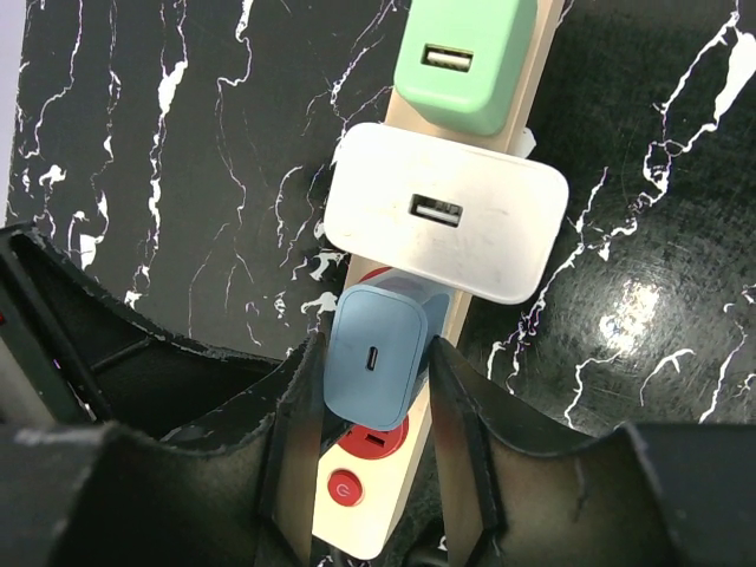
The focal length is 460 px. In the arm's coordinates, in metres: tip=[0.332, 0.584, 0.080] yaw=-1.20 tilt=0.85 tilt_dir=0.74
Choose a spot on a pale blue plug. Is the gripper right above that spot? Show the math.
Pale blue plug: pixel (380, 380)
Spot straight below the gripper: (377, 348)
Gap right in the image ≈ 0.007 m
Gap up in the image ≈ -0.006 m
Image right, in the arm's axes = (cos(yaw), sin(yaw)) = (cos(-1.20), sin(-1.20)) = (0.362, -0.932)
Image up, in the arm's axes = (-sin(yaw), cos(yaw)) = (0.932, 0.362)
Move = gap right * image right + gap up * image up = 0.007 * (0.362, -0.932) + (-0.006) * (0.932, 0.362) = (-0.003, -0.009) m
Target = tip + move = (0.332, 0.584) + (-0.003, -0.009) = (0.329, 0.575) m
Length of the move = sqrt((-0.003)^2 + (-0.009)^2) = 0.009 m
Lined up (within 0.02 m)? 0.009 < 0.02, so yes
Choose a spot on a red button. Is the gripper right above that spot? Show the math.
Red button: pixel (341, 486)
Spot straight below the gripper: (377, 348)
Gap right in the image ≈ -0.030 m
Gap up in the image ≈ -0.068 m
Image right, in the arm's axes = (cos(yaw), sin(yaw)) = (cos(-1.20), sin(-1.20)) = (0.362, -0.932)
Image up, in the arm's axes = (-sin(yaw), cos(yaw)) = (0.932, 0.362)
Move = gap right * image right + gap up * image up = -0.030 * (0.362, -0.932) + (-0.068) * (0.932, 0.362) = (-0.074, 0.003) m
Target = tip + move = (0.332, 0.584) + (-0.074, 0.003) = (0.258, 0.587) m
Length of the move = sqrt((-0.074)^2 + 0.003^2) = 0.074 m
Lined up (within 0.02 m)? 0.074 >= 0.02, so no
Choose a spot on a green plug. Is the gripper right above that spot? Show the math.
Green plug: pixel (462, 58)
Spot straight below the gripper: (377, 348)
Gap right in the image ≈ 0.033 m
Gap up in the image ≈ 0.078 m
Image right, in the arm's axes = (cos(yaw), sin(yaw)) = (cos(-1.20), sin(-1.20)) = (0.362, -0.932)
Image up, in the arm's axes = (-sin(yaw), cos(yaw)) = (0.932, 0.362)
Move = gap right * image right + gap up * image up = 0.033 * (0.362, -0.932) + 0.078 * (0.932, 0.362) = (0.085, -0.003) m
Target = tip + move = (0.332, 0.584) + (0.085, -0.003) = (0.417, 0.581) m
Length of the move = sqrt(0.085^2 + (-0.003)^2) = 0.085 m
Lined up (within 0.02 m)? 0.085 >= 0.02, so no
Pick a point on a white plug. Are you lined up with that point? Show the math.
White plug: pixel (442, 213)
Spot straight below the gripper: (377, 348)
Gap right in the image ≈ 0.030 m
Gap up in the image ≈ 0.041 m
Image right, in the arm's axes = (cos(yaw), sin(yaw)) = (cos(-1.20), sin(-1.20)) = (0.362, -0.932)
Image up, in the arm's axes = (-sin(yaw), cos(yaw)) = (0.932, 0.362)
Move = gap right * image right + gap up * image up = 0.030 * (0.362, -0.932) + 0.041 * (0.932, 0.362) = (0.049, -0.013) m
Target = tip + move = (0.332, 0.584) + (0.049, -0.013) = (0.381, 0.571) m
Length of the move = sqrt(0.049^2 + (-0.013)^2) = 0.051 m
Lined up (within 0.02 m)? 0.051 >= 0.02, so no
